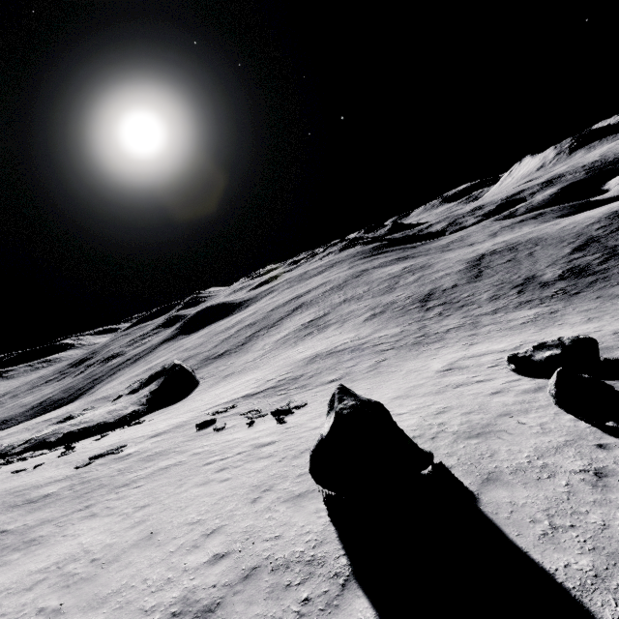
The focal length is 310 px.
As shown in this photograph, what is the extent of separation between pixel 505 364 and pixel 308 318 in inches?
1904

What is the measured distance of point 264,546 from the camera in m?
7.09

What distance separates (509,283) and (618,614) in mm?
38807

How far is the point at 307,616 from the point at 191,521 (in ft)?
16.2

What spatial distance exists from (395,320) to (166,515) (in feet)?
107

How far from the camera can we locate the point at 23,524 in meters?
11.9

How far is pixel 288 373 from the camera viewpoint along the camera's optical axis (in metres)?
29.2

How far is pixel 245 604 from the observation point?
5.85m

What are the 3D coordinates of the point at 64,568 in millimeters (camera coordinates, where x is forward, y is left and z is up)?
(8406, 6659, -7027)

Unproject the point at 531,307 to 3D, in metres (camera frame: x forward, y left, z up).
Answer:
(28.98, -20.79, 0.23)

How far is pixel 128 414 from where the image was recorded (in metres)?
37.6

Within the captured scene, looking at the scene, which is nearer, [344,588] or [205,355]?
[344,588]

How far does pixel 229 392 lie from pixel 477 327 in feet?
78.2

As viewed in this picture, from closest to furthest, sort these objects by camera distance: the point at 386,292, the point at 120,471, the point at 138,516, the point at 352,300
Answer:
the point at 138,516, the point at 120,471, the point at 386,292, the point at 352,300

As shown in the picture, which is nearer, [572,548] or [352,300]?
[572,548]

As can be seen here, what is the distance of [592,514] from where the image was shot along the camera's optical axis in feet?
19.1

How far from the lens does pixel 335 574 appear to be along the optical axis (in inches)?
233

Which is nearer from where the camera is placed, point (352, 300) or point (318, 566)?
point (318, 566)

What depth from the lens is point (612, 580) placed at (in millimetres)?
4656

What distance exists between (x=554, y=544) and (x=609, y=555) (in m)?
0.71

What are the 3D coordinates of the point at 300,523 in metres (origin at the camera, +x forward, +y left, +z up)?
(7.56, 0.22, -5.23)

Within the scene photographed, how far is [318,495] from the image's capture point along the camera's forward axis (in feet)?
27.8

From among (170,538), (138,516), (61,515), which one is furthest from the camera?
(61,515)
